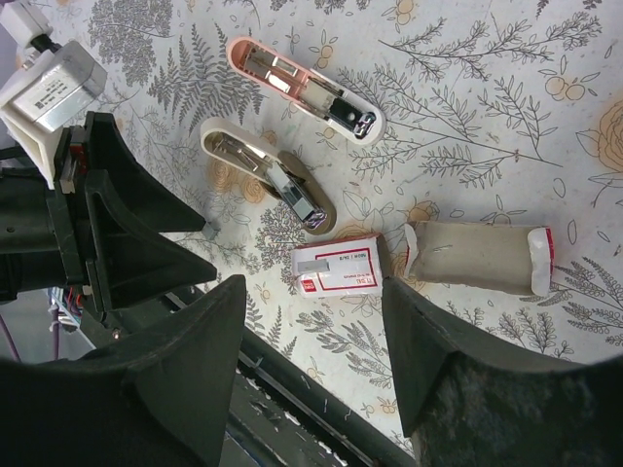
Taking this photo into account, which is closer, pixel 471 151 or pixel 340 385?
pixel 471 151

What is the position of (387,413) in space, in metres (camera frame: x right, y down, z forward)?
(0.051, 0.123, 0.266)

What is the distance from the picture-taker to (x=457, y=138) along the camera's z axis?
0.754 feet

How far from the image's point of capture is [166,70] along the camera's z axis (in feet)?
1.220

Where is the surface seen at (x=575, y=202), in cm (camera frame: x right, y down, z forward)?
(13.8, -1.9, 20.0)

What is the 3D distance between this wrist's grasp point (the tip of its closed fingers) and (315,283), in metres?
0.123

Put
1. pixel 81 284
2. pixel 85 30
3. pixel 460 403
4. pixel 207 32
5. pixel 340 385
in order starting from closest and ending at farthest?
1. pixel 460 403
2. pixel 81 284
3. pixel 340 385
4. pixel 207 32
5. pixel 85 30

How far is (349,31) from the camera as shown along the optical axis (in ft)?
0.866

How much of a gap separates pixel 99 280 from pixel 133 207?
0.092 metres

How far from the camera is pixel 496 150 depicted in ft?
0.716

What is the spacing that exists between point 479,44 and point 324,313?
204mm

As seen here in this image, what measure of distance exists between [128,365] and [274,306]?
25.5cm

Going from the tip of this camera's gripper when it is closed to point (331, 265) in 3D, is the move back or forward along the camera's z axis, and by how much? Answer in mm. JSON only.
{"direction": "forward", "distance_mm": 112}

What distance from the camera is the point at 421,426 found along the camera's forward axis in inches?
3.74

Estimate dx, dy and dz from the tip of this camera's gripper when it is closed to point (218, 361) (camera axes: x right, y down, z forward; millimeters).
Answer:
(-27, 17, -41)

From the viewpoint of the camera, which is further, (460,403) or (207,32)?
(207,32)

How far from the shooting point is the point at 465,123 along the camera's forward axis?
227 mm

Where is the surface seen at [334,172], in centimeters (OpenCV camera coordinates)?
(1.4, -4.7, 27.7)

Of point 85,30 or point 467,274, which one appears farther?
point 85,30

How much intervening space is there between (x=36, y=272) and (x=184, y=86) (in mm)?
206

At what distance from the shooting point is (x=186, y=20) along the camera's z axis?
35.3 centimetres

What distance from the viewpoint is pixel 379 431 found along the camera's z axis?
272 millimetres

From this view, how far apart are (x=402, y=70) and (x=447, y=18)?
3.8cm

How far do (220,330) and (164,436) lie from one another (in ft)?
0.132

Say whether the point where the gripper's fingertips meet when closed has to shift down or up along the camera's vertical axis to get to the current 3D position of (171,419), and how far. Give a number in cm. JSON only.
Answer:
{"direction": "down", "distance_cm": 1.7}

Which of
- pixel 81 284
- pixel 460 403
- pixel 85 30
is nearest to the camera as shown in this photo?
pixel 460 403

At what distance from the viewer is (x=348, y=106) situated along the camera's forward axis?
25.2 cm
